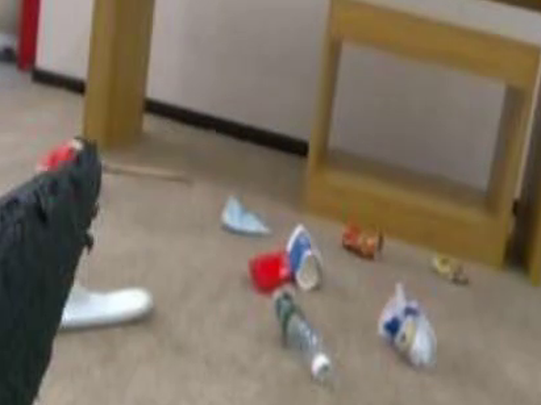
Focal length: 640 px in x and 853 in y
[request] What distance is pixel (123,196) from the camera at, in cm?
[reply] The z-distance from the camera to pixel (123,196) is 161.9 cm.
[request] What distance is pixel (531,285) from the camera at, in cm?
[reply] The z-distance from the camera to pixel (531,285) is 162.2 cm.
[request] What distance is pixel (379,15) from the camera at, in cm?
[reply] The z-distance from the camera to pixel (379,15) is 164.7 cm.
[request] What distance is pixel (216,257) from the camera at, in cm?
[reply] The z-distance from the camera to pixel (216,257) is 140.3 cm.
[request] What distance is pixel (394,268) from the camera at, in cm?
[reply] The z-distance from the camera to pixel (394,268) is 153.2 cm.
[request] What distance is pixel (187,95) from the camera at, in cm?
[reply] The z-distance from the camera to pixel (187,95) is 240.1 cm.
